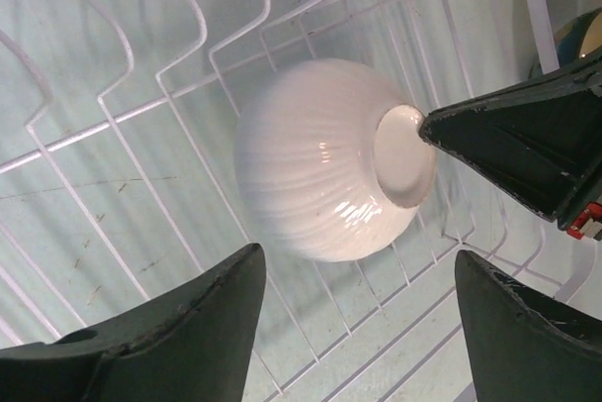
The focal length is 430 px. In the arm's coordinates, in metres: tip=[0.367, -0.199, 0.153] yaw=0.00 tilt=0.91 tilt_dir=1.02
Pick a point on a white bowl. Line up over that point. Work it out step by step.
White bowl: pixel (334, 160)
Going straight down, the gripper lands at: (295, 234)
Offset right in the picture ≈ 0.016 m
Offset up in the picture ≈ 0.032 m
Picture right, in the arm's axes = (cos(yaw), sin(yaw)) = (cos(0.00), sin(0.00)) = (1.000, 0.000)
Picture up, in the arm's axes = (-sin(yaw), cos(yaw)) = (0.000, 1.000)
Move = offset right × picture right + offset up × picture up = 0.016 × (1.000, 0.000) + 0.032 × (0.000, 1.000) = (0.016, 0.032) m
Goal = tip + move = (0.367, -0.199) + (0.016, 0.032) = (0.383, -0.167) m
Length of the move = √(0.016² + 0.032²) = 0.036 m
Already lined up (within 0.02 m)? 0.036 ≥ 0.02, so no
